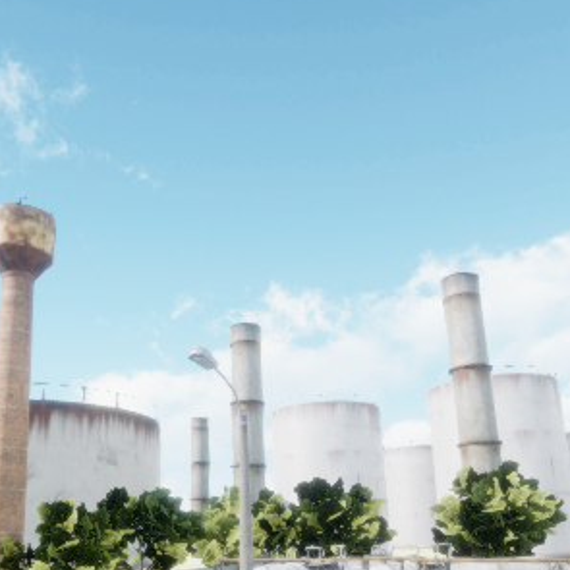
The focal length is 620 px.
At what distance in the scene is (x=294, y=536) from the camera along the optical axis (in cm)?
4365

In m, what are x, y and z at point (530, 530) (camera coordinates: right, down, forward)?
(16.78, 17.30, 41.06)

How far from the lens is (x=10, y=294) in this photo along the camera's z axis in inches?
2694

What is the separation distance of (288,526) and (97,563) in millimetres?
15620

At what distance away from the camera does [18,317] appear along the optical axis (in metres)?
67.6

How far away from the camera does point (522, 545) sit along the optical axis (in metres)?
40.2

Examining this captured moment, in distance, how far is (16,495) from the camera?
60173 mm

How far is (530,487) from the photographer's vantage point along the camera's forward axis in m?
41.8

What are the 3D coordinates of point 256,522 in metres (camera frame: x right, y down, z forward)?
(-2.40, 19.39, 46.83)

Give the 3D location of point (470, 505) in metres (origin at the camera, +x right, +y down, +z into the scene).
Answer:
(12.94, 15.92, 42.06)

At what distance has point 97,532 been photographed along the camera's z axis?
2972 cm

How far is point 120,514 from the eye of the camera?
35164 millimetres

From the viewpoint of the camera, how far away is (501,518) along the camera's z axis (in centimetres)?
4083
